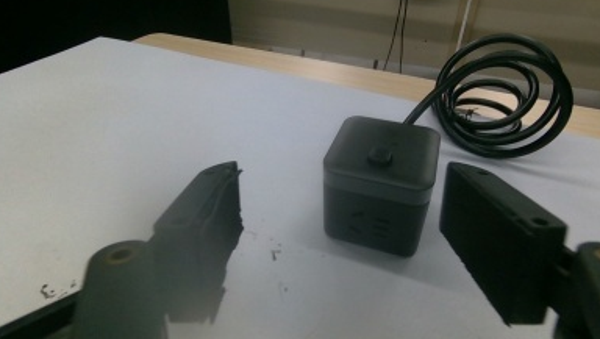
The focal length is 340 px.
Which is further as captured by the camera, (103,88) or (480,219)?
(103,88)

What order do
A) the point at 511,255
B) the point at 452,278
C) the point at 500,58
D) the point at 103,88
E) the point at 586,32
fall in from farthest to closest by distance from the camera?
the point at 586,32
the point at 103,88
the point at 500,58
the point at 452,278
the point at 511,255

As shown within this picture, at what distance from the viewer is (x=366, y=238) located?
202 millimetres

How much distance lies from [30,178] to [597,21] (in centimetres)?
150.4

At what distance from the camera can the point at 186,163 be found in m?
0.283

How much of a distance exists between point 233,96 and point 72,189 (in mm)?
174

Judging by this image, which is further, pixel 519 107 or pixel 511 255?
pixel 519 107

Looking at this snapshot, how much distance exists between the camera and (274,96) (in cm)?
36.4

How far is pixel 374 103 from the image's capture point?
34.2 cm

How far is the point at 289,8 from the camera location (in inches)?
58.50

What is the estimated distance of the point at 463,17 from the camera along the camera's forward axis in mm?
1226

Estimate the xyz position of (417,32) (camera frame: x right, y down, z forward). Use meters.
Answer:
(0.470, -0.547, 1.323)

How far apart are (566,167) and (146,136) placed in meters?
0.356

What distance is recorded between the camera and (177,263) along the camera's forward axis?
0.238 ft

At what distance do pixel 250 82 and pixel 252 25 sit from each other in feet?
4.486

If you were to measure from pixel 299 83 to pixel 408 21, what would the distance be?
3.713 ft

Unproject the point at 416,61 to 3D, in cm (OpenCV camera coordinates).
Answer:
(49.0, -45.4, 140.2)

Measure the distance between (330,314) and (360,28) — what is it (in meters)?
1.423

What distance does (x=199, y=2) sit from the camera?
1.112 metres

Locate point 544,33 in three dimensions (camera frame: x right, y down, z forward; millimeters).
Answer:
(860, -478, 1150)

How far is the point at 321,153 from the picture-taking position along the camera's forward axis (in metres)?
0.284

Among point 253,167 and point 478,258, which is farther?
point 253,167

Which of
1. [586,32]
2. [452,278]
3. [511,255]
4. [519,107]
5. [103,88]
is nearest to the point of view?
[511,255]
